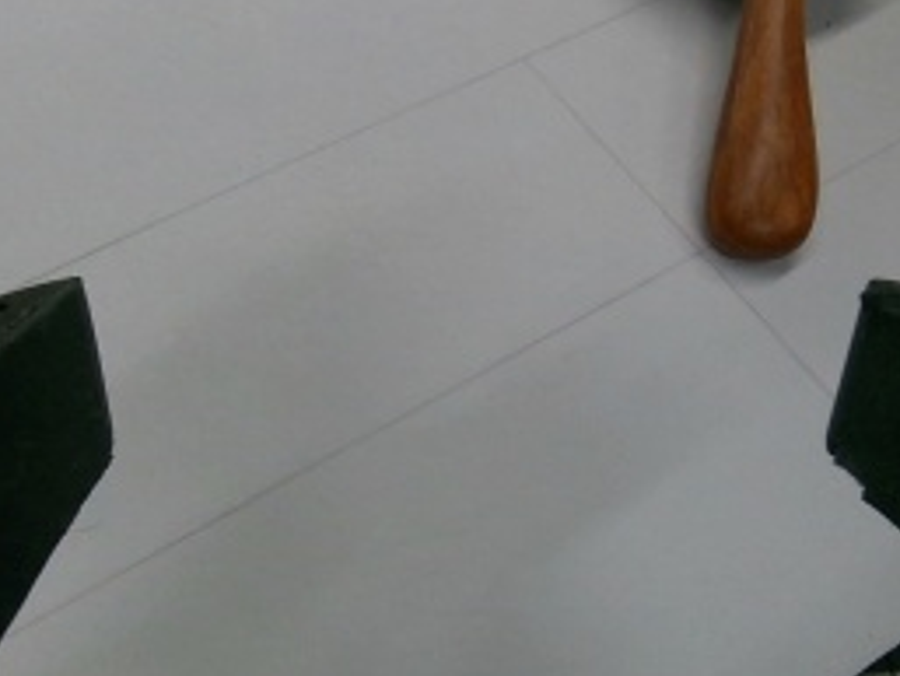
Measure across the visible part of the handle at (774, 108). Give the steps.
Actual size ≈ 2.4 cm
Endpoints: (723, 108), (810, 108)
Apparent size = 810 - 723 = 87 px
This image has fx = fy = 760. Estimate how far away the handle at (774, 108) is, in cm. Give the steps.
Distance from the camera = focal length × actual size / apparent size = 760 × 2.4 / 87 = 21.0 cm
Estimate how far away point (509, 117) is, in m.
0.242
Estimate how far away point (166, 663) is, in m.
0.168
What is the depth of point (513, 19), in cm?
26.2
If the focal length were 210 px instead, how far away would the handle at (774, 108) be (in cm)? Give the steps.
Distance from the camera = focal length × actual size / apparent size = 210 × 2.4 / 87 = 5.8 cm
